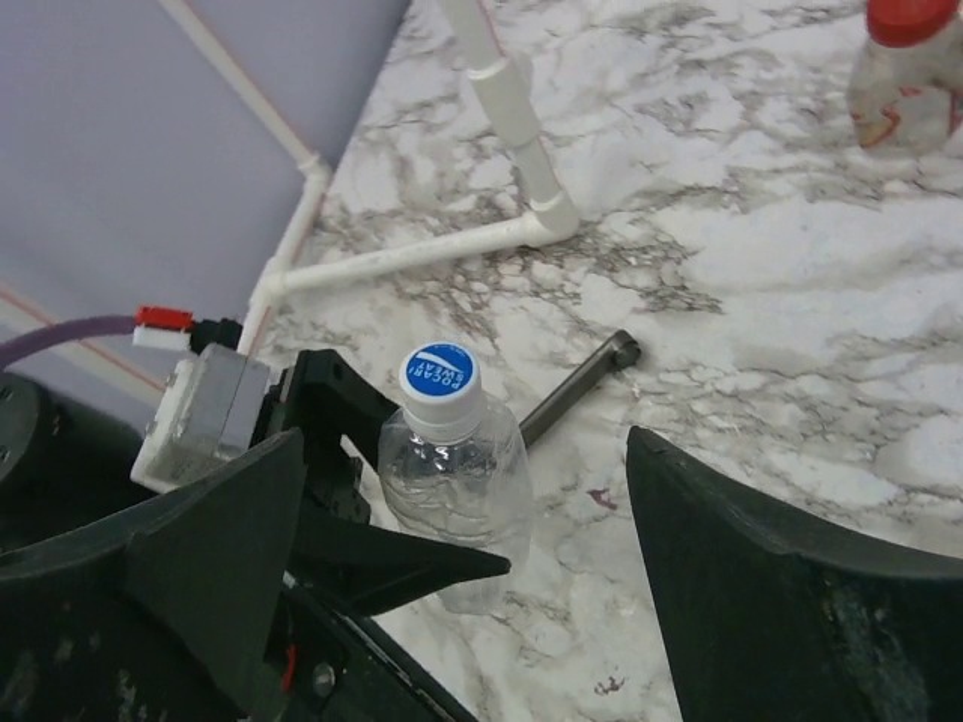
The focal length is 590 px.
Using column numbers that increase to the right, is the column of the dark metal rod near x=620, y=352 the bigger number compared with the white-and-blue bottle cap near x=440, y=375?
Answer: yes
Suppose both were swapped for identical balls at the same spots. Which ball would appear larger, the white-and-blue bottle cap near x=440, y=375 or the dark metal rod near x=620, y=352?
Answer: the white-and-blue bottle cap
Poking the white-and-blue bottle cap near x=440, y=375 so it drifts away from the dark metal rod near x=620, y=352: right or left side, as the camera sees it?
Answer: right
